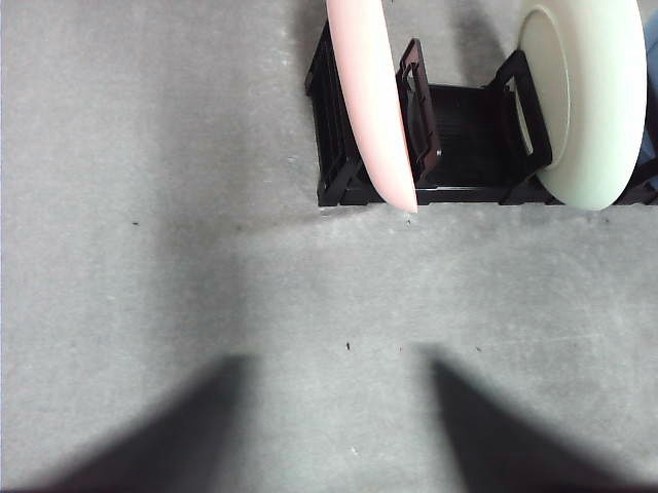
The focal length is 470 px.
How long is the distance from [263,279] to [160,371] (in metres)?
0.09

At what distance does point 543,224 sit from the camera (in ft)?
1.45

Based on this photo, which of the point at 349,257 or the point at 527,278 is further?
the point at 527,278

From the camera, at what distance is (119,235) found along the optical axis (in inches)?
13.22

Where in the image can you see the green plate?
[586, 98]

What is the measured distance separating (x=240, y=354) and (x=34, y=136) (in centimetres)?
21.9

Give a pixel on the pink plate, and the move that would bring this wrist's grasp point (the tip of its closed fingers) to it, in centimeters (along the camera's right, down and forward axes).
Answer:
(370, 98), offset (1.7, -10.9, 12.4)

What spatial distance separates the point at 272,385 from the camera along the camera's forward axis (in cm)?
33.2

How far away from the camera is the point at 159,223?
346 mm

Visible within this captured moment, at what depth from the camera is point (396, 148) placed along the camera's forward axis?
259 mm

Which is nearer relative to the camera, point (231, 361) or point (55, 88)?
point (231, 361)

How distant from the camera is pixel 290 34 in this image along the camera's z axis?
17.09 inches

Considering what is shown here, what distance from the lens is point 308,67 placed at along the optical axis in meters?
0.43

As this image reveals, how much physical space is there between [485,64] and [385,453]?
0.39 metres

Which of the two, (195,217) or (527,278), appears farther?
(527,278)

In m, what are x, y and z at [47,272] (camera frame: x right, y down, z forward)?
(-0.194, 0.017, 0.316)

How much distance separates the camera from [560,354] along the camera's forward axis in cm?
40.1

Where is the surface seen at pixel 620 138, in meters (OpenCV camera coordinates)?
(0.174, -0.067, 0.287)

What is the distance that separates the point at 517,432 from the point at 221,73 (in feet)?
1.28
